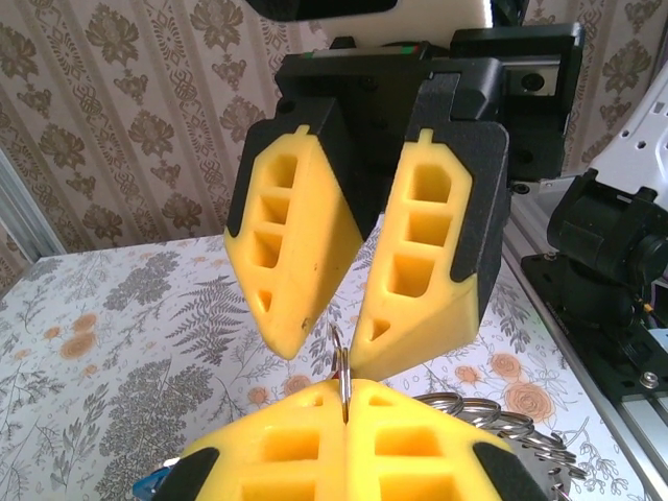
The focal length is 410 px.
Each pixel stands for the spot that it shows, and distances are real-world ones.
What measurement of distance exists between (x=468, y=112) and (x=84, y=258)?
706mm

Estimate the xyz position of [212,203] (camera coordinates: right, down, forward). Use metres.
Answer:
(-0.211, -0.081, 0.683)

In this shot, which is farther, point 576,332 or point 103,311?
point 103,311

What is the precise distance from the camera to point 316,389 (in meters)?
0.08

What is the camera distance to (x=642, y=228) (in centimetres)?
31.3

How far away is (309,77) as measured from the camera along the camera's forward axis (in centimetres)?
12.8

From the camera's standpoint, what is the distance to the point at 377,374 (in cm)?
10.6

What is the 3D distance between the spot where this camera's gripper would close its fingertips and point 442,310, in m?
0.03

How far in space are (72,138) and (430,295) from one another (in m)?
0.69

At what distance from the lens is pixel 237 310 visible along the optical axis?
50.2cm

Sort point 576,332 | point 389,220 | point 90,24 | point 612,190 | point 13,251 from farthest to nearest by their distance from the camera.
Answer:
point 13,251, point 90,24, point 576,332, point 612,190, point 389,220

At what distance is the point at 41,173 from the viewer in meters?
0.64

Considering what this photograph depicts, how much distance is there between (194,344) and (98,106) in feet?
1.27

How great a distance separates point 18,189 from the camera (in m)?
0.65

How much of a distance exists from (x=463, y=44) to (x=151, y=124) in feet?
1.95

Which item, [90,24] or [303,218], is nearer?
[303,218]

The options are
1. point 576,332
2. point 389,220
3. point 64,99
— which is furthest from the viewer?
point 64,99

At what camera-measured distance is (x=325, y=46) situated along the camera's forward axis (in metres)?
0.55

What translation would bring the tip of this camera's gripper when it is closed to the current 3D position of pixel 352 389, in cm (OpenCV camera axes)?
(0.1, -0.6, -1.1)

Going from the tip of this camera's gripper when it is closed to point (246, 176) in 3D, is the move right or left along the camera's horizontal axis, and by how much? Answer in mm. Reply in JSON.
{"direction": "left", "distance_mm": 30}

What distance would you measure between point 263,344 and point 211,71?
0.39m

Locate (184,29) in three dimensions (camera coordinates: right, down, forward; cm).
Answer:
(-20.3, -29.4, 53.4)

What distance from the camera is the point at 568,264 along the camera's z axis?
0.40 m

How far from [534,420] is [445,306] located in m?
0.31

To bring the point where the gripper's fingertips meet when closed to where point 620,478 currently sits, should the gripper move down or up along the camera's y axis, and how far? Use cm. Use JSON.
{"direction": "down", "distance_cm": 13.4}

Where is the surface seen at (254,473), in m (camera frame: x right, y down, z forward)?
(-0.012, 0.032, 0.058)

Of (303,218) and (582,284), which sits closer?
(303,218)
